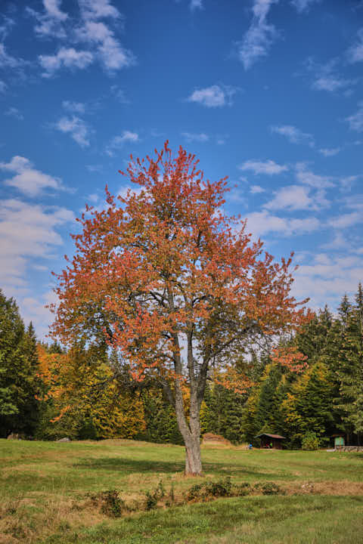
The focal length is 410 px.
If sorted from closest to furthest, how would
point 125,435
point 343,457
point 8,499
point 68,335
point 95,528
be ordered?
point 95,528
point 8,499
point 68,335
point 343,457
point 125,435

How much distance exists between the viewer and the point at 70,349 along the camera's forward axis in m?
19.2

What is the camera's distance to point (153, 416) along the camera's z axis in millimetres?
69812

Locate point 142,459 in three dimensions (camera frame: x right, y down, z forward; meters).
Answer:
(-2.68, 12.94, 28.56)

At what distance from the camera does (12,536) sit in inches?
301

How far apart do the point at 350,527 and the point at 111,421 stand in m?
53.3

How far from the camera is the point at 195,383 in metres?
19.2

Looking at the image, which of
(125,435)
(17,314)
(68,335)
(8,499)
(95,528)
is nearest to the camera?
(95,528)

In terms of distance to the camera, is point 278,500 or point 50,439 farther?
point 50,439

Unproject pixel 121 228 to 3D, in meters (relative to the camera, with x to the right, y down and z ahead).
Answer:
(-2.77, -2.00, 19.09)

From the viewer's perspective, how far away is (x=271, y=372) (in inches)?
2896

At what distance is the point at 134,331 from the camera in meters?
16.6

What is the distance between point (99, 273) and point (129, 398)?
686cm

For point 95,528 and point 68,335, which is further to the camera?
point 68,335

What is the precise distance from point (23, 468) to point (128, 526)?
1333cm

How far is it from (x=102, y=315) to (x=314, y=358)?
5914cm

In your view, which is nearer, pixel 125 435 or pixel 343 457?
pixel 343 457

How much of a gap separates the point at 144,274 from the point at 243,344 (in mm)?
5914

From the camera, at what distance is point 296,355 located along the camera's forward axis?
17.3 metres

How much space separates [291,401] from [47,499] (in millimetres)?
53392

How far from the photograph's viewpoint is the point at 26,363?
4519cm

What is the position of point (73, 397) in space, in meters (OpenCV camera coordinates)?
(-5.02, 5.83, 19.31)

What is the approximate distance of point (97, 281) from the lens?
56.3ft
